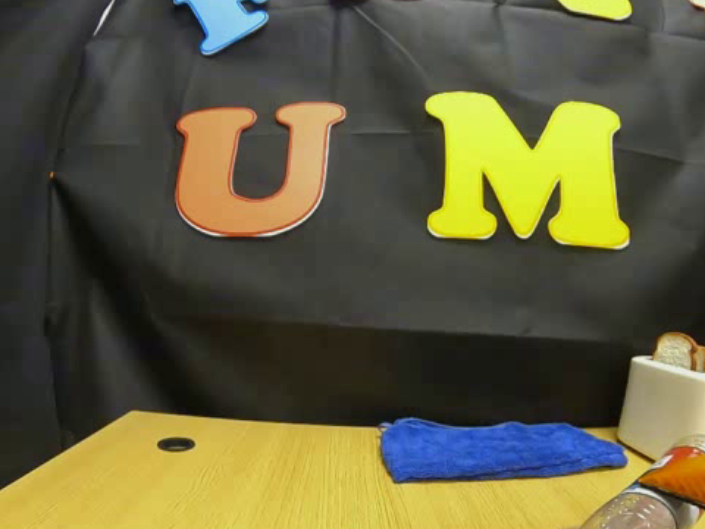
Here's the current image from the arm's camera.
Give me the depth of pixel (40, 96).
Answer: 0.694 m
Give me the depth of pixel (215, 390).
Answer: 0.702 m
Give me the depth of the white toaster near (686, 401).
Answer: 0.465 m
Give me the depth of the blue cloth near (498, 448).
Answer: 0.525 m
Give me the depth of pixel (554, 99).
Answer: 0.711 m
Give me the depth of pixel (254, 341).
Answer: 0.698 m
